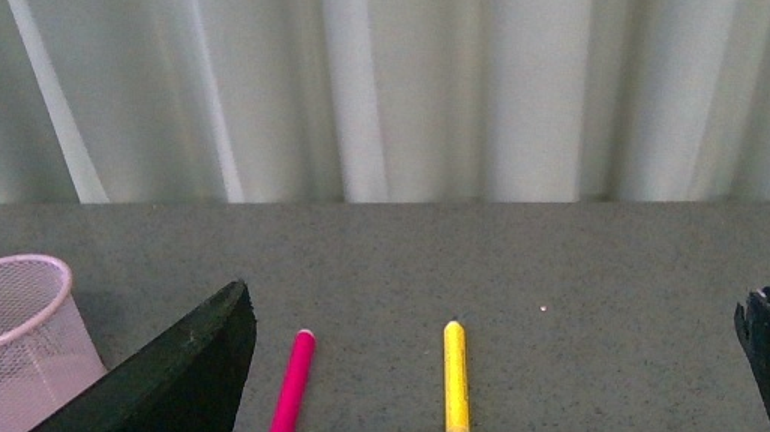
[request] Estimate how far the pink pen at pixel <285, 410> sits to the left or right of the gripper tips. (in centimeters)
[reply] Looks like 11.3 centimeters to the left.
[request] How should I move — left/right, up/down — so the gripper aims at the pink cup at pixel <12, 350> (centimeters)?
[reply] That's 25.3 centimeters to the left and 19.0 centimeters down.
[request] Which direction along the image's vertical axis must the gripper shift to point at the pink pen at pixel <285, 410>?
[reply] Down, in the image.
[request] Along the approach axis only, how far from the fingertips to the pink pen at pixel <285, 410> (centimeters)?
[reply] 18.8 centimeters from the fingertips.
